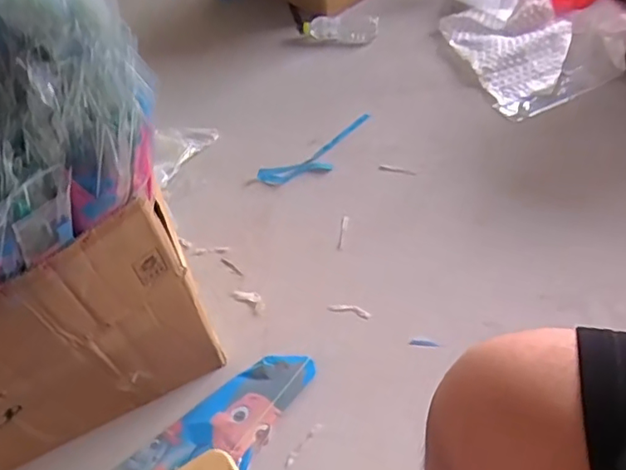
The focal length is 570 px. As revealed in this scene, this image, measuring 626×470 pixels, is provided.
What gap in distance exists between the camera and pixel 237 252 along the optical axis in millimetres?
1232

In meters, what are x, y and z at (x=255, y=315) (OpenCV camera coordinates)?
(-0.116, 0.161, 1.141)

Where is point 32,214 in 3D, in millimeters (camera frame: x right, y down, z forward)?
(-277, -20, 561)

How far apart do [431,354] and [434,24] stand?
3.474ft

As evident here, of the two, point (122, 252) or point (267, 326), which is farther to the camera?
point (267, 326)

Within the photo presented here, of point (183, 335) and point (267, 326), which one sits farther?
point (267, 326)

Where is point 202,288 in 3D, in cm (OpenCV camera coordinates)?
(-22.6, 11.0, 116.4)

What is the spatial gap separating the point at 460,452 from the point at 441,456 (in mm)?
25

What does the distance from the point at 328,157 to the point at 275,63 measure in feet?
1.135

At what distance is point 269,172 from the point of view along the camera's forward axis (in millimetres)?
1363

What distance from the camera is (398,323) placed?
3.549 feet

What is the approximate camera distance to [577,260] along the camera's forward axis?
1323 millimetres

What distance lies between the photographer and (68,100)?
58.3 cm

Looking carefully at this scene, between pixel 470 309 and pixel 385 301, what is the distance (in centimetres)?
16.7

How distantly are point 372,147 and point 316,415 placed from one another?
67.7 cm

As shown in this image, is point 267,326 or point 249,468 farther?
point 267,326

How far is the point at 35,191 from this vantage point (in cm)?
55.7

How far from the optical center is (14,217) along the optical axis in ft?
1.803

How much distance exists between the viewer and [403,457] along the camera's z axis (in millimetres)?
967

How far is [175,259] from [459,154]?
0.812m

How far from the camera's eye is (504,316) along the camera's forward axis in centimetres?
108.5

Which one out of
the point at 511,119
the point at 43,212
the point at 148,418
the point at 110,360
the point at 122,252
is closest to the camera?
the point at 43,212

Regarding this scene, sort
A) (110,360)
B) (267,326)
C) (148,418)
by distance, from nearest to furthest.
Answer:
(110,360)
(148,418)
(267,326)
